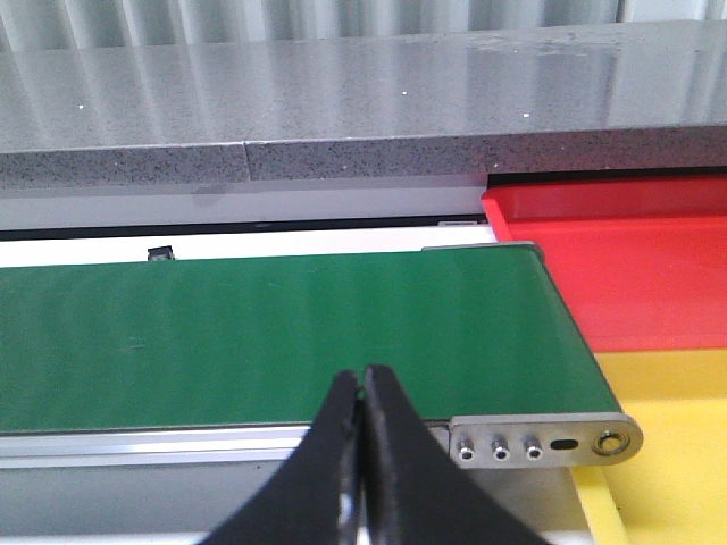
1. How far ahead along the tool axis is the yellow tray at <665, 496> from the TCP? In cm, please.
About 12.0 centimetres along the axis.
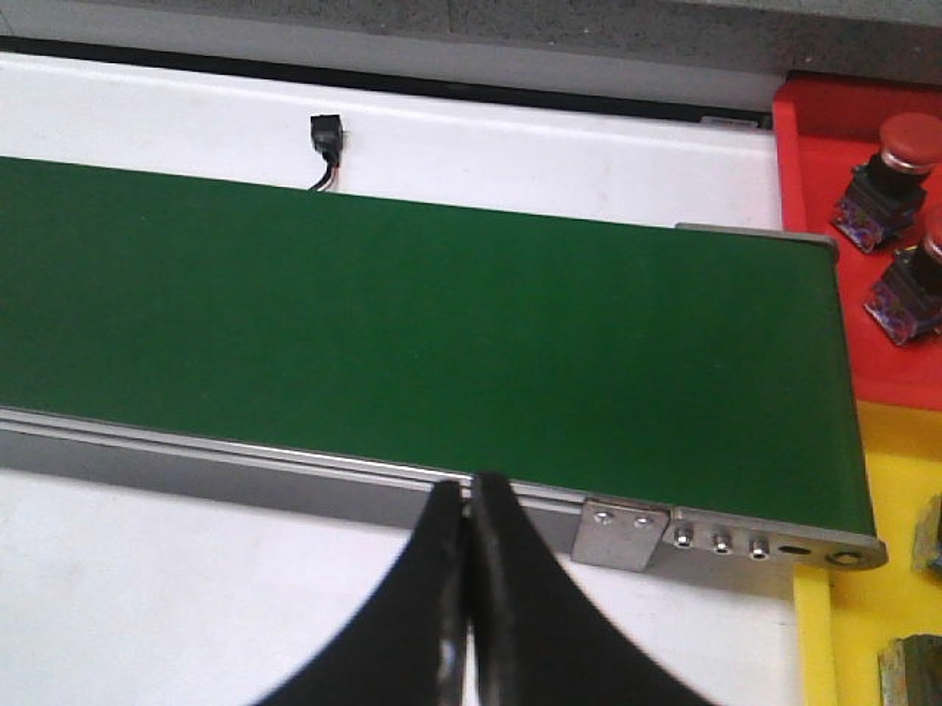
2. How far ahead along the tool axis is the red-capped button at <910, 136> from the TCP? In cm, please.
About 30.4 centimetres along the axis.
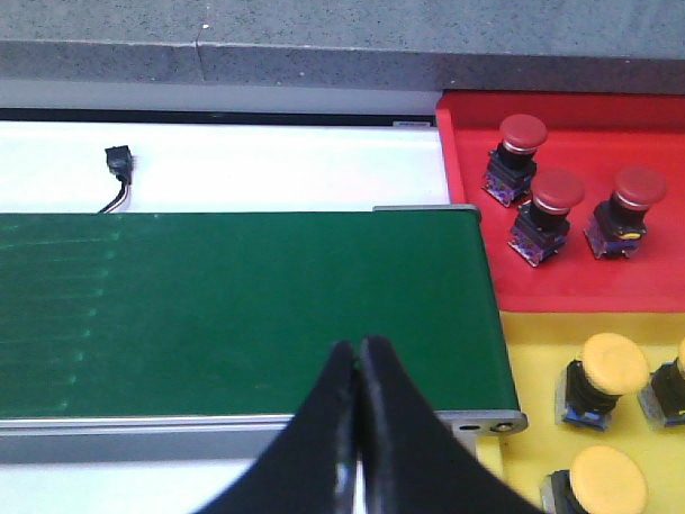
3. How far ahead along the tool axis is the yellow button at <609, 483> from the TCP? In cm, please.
About 11.9 centimetres along the axis.
